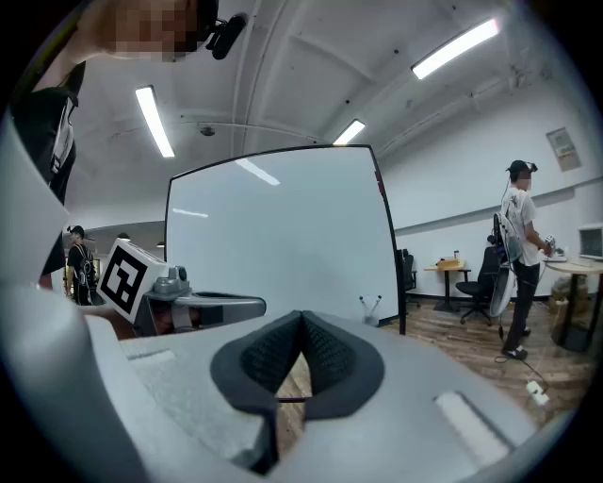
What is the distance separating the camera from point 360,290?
58.4 cm

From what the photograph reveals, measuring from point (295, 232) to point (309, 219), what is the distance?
3.33 inches

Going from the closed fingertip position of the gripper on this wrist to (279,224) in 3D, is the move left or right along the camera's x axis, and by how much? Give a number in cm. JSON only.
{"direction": "left", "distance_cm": 9.6}

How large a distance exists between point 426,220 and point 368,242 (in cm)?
256.4

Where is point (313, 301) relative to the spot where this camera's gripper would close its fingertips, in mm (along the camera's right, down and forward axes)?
(51, 211, 474)

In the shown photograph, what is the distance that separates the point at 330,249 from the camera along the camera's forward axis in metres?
0.602

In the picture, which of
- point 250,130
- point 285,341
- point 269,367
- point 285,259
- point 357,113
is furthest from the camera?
point 250,130

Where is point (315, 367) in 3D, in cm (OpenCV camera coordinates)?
(0.8, 8.9, 7.9)

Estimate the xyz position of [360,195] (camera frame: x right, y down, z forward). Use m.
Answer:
(0.270, -0.208, 0.627)

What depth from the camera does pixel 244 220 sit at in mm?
617

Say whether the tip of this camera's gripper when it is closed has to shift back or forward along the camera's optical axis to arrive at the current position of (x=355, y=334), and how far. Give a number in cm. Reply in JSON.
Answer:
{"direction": "back", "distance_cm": 3.6}

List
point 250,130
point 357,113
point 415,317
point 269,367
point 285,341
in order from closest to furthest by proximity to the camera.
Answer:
point 269,367
point 285,341
point 415,317
point 357,113
point 250,130

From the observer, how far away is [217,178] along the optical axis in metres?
0.640

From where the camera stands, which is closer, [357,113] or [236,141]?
[357,113]

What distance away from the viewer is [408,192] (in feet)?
7.910

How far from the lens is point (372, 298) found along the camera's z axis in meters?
0.579

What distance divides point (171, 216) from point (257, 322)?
91.0 centimetres

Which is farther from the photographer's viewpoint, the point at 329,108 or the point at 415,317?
the point at 329,108

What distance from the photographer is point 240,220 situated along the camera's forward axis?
617mm

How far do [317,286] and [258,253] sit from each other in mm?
293

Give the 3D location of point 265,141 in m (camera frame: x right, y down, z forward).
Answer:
(-0.756, -1.961, 2.471)

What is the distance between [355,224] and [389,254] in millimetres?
216

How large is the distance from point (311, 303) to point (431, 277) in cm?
286.3

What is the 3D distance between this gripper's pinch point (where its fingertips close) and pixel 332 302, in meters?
0.537

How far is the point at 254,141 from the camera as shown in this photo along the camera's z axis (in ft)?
7.863

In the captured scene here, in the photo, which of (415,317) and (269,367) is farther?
(415,317)

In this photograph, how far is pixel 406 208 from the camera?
2494mm
